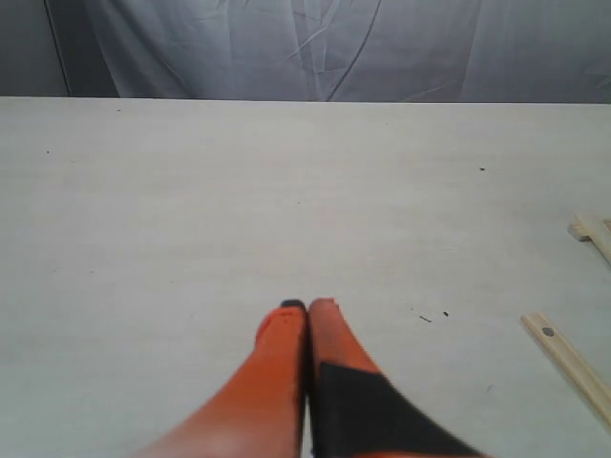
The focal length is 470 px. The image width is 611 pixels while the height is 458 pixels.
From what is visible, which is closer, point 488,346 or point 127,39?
point 488,346

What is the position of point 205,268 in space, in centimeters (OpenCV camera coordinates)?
(-8.0, 4.9, 38.0)

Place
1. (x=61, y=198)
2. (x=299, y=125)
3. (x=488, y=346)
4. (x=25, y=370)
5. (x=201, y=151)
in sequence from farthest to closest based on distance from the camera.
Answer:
1. (x=299, y=125)
2. (x=201, y=151)
3. (x=61, y=198)
4. (x=488, y=346)
5. (x=25, y=370)

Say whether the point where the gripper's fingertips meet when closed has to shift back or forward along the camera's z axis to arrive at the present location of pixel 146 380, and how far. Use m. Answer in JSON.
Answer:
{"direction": "forward", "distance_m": 0.177}

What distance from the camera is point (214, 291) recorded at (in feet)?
1.18

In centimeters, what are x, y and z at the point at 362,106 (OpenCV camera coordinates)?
(8.3, -14.4, 66.9)

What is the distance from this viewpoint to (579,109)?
0.70 meters

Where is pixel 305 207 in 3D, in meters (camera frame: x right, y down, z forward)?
(0.002, 0.000, 0.458)

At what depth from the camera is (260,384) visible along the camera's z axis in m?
0.08

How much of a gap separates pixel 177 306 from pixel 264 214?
0.432 ft

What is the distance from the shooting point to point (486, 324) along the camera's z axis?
347mm

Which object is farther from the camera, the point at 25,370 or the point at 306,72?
the point at 306,72

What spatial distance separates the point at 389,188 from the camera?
0.49 metres

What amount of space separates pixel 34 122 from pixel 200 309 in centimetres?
38.4

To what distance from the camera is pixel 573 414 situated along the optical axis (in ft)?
0.95

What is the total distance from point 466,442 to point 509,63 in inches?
27.13

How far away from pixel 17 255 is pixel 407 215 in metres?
0.34

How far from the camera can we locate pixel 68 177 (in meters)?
0.48

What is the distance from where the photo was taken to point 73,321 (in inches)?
13.07

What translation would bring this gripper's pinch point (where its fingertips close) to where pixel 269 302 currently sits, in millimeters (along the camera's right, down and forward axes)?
(-28, 40, 235)

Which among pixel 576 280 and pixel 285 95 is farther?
pixel 285 95

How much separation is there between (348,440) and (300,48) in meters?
0.76

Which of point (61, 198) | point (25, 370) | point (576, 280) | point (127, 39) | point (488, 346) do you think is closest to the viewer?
point (25, 370)

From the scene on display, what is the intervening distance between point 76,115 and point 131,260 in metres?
0.30

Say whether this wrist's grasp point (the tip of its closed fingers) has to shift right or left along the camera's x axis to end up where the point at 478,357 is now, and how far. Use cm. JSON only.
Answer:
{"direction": "right", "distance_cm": 11.7}

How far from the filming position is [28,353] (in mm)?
309

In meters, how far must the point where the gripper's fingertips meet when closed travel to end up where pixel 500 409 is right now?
0.23
